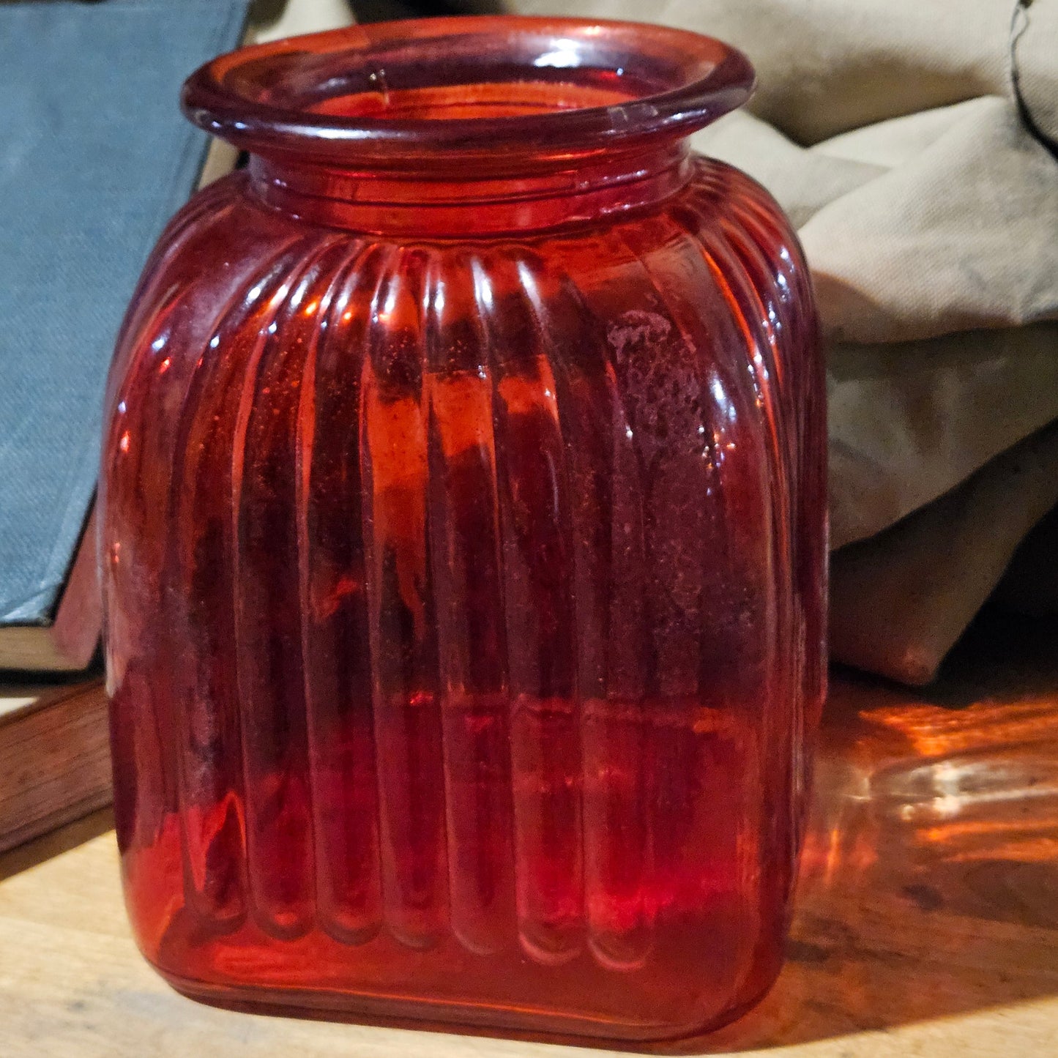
Of the two, the vase neck and point [1005, 907], which is closest to the camera?
vase neck
What's the range from the camera to the red glass vase in cm?
36.1
How far does the camera sit from point [182, 598] in cm?
37.1
So how far is the vase neck at [471, 195] from point [750, 243] in cm?
6.4
How far apart are point [1005, 907] and the red glass vase at [470, 537] in real space, point to point in cm?
15.2
what is distance of point [750, 243] to the camera
Use cm.
38.5
For this image, is point [280, 421] less than 50 centimetres away from the camera? Yes or no?
yes
Estimate, in the real 3D scene, the distance from point [182, 598] to point [280, 421]. Use cm.
4.0
